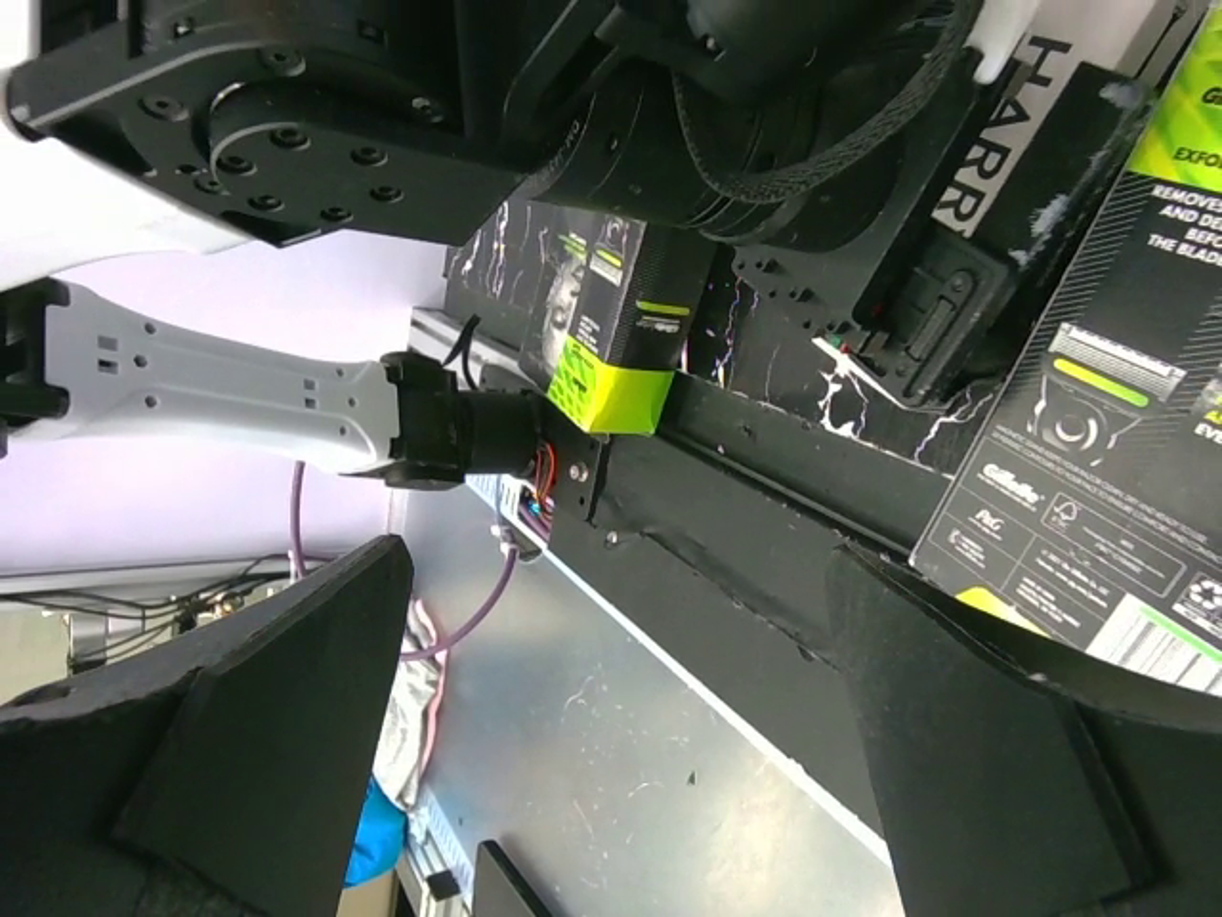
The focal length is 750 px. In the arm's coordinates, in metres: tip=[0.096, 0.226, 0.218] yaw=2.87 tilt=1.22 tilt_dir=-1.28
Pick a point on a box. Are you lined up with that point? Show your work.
Box: at (1075, 526)
Where the gripper would land if lowered vertically: (1015, 537)
Offset right in the picture ≈ 0.019 m
Offset up in the picture ≈ 0.004 m
Picture right, in the arm's axes = (cos(yaw), sin(yaw)) = (cos(2.87), sin(2.87)) = (-0.963, 0.268)
Picture up, in the arm's axes = (-sin(yaw), cos(yaw)) = (-0.268, -0.963)
Move = offset right × picture right + offset up × picture up = 0.019 × (-0.963, 0.268) + 0.004 × (-0.268, -0.963) = (-0.019, 0.001) m
Target = tip + move = (0.096, 0.226) + (-0.019, 0.001) = (0.077, 0.227) m
Length of the move = √((-0.019)² + 0.001²) = 0.019 m
Lined up (within 0.02 m)? 0.019 < 0.02, so yes
